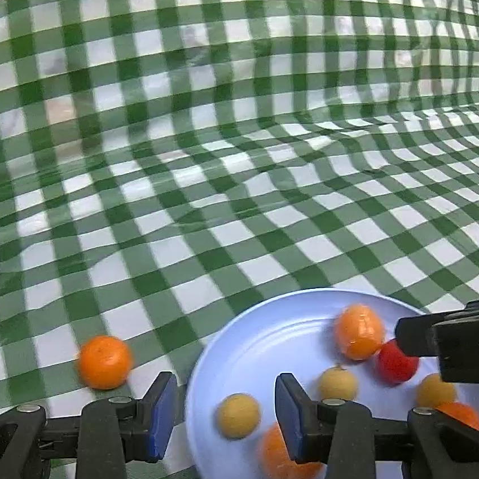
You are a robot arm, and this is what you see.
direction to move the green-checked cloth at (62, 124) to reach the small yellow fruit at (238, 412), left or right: right
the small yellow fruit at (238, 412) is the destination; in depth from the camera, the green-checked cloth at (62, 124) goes closer
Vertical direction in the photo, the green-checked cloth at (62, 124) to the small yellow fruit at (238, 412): down.
